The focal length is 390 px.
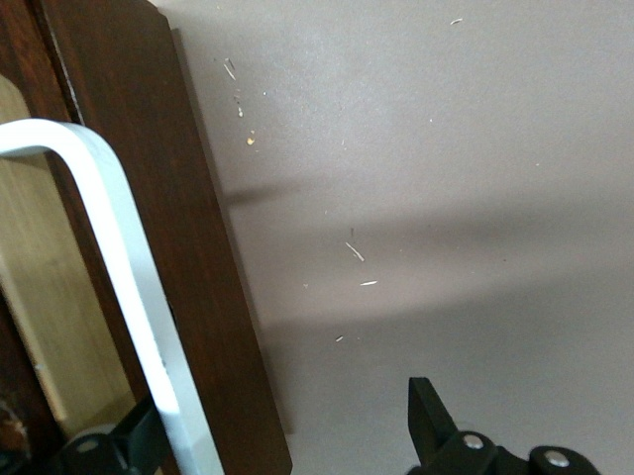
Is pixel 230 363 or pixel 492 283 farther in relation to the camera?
pixel 492 283

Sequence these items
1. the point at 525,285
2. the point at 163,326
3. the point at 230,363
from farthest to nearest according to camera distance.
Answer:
1. the point at 525,285
2. the point at 230,363
3. the point at 163,326

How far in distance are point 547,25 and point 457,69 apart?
51 millimetres

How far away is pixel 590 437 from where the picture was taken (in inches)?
10.27

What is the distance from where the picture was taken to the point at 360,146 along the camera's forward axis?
0.241 m

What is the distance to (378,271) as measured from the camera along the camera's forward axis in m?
0.257

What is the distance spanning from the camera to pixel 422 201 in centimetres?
24.2

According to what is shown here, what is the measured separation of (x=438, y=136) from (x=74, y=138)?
191mm

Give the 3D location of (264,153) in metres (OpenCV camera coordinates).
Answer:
(-0.036, -0.058, 0.251)

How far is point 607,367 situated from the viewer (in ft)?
0.813

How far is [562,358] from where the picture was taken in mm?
251

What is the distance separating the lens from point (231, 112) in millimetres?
249

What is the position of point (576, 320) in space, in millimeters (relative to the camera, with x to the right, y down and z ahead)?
(164, 50, 244)

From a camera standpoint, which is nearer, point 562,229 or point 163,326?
point 163,326

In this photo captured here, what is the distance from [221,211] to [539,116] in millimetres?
207

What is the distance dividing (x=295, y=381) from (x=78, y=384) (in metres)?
0.184

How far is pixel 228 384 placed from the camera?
216mm
